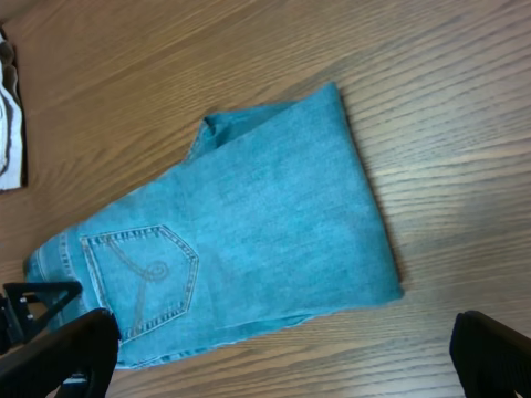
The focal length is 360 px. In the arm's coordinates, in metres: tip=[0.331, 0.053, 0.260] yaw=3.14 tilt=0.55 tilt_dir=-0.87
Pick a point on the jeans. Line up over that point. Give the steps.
Jeans: pixel (239, 249)
Where the gripper would land: (384, 232)
Gap right in the image ≈ -0.142 m
Gap up in the image ≈ -0.023 m
Image right, in the arm's axes = (cos(yaw), sin(yaw)) = (cos(3.14), sin(3.14)) = (-1.000, 0.002)
Image up, in the arm's axes = (-sin(yaw), cos(yaw)) = (-0.002, -1.000)
Move = gap right × image right + gap up × image up = -0.142 × (-1.000, 0.002) + (-0.023) × (-0.002, -1.000) = (0.142, 0.023) m
New position = tip + move = (0.331, 0.053) + (0.142, 0.023) = (0.473, 0.076) m
Length of the move = √(0.142² + 0.023²) = 0.144 m
Lined up before the move (within 0.02 m)? 0.144 ≥ 0.02, so no
